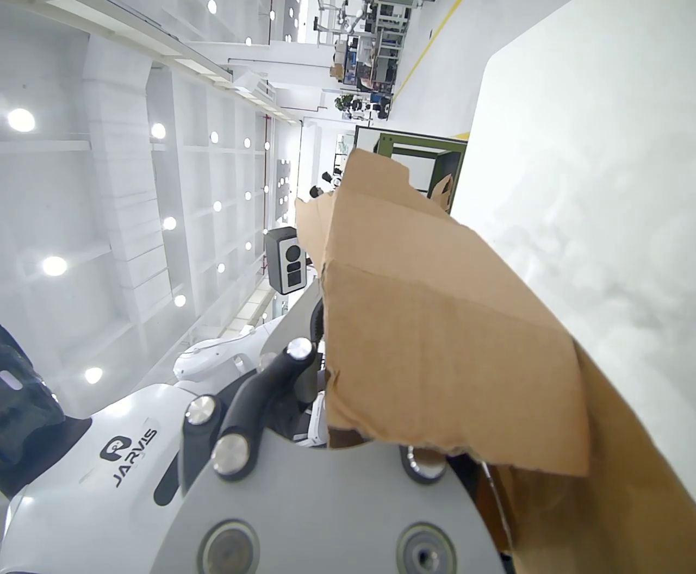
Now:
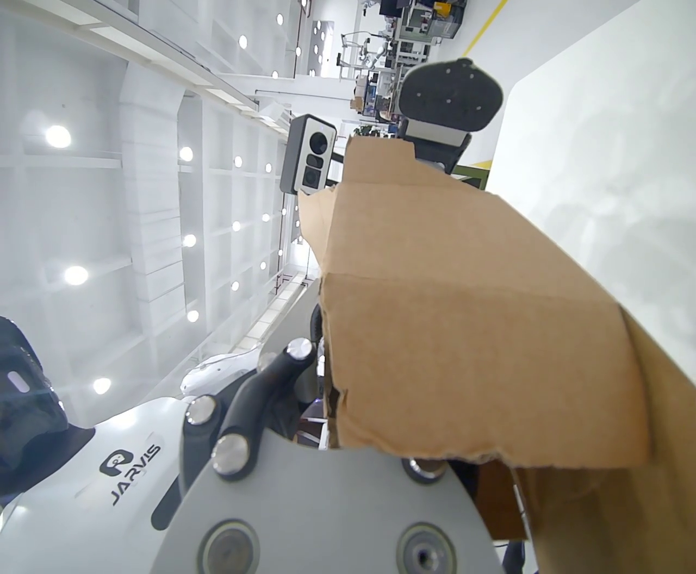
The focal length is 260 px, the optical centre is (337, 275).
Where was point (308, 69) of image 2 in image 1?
[284, 35]
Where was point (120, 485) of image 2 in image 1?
[122, 468]
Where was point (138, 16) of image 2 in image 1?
out of view
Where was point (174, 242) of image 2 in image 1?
[154, 226]
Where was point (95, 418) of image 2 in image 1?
[90, 407]
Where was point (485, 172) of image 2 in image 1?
[463, 144]
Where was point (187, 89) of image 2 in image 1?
[154, 61]
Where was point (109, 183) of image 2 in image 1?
[79, 167]
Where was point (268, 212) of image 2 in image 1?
[250, 190]
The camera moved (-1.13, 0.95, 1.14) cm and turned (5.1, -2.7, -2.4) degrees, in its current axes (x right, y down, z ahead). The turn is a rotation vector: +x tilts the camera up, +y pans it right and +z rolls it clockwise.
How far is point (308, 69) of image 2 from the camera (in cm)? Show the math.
In image 1: (284, 35)
Lens distortion: too large to triangulate
Depth by eye: about 613.5 cm
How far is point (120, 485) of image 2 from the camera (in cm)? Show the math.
In image 1: (122, 468)
Lens distortion: too large to triangulate
Depth by eye: about 25.9 cm
